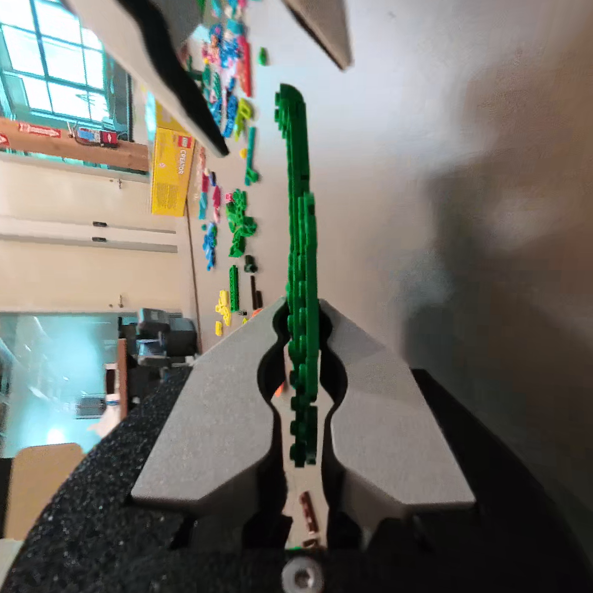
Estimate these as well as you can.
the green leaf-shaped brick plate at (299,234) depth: 0.115 metres
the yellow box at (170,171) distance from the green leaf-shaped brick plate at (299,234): 0.602 metres
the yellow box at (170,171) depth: 0.643 metres
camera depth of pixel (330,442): 0.071 metres
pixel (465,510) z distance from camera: 0.058 metres
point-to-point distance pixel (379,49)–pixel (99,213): 5.299 metres
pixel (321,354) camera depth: 0.114 metres
